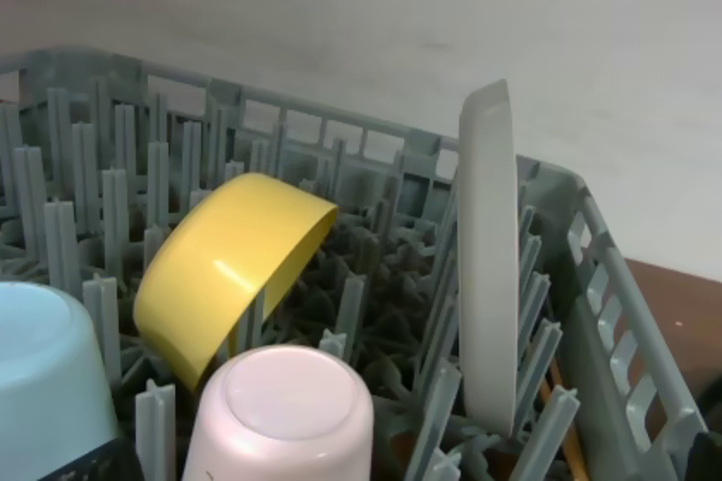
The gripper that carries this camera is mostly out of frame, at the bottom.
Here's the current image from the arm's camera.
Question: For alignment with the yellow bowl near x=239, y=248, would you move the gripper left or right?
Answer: Hmm, left.

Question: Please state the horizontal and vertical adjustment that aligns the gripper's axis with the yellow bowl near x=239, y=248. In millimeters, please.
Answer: Move the gripper 75mm to the left and 23mm down.

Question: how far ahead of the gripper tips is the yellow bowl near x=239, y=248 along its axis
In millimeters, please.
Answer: 143mm or so.

